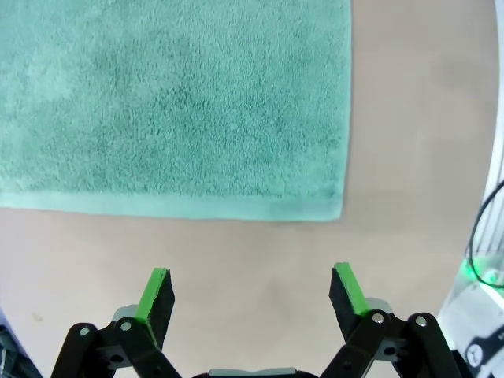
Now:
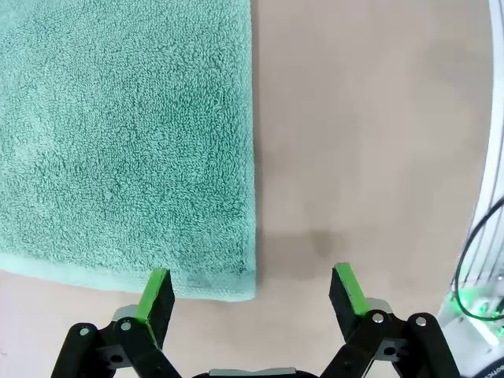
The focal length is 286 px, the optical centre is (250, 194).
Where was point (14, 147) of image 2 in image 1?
[130, 85]
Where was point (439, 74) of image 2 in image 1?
[464, 62]
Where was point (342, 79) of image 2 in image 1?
[405, 59]
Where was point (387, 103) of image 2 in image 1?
[432, 78]
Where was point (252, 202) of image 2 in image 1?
[345, 138]
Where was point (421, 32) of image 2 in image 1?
[453, 34]
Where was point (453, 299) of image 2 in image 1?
[467, 266]
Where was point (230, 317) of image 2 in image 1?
[314, 240]
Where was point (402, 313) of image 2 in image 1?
[440, 244]
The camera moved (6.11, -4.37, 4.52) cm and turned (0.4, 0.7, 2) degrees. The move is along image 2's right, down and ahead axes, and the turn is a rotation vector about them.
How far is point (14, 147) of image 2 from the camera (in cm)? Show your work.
Same point in image 1: (130, 85)
Lens distortion: too large to triangulate
Depth ≈ 13.8 cm
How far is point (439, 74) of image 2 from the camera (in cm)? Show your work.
Same point in image 1: (464, 62)
Lens distortion: too large to triangulate
Depth ≈ 11.7 cm
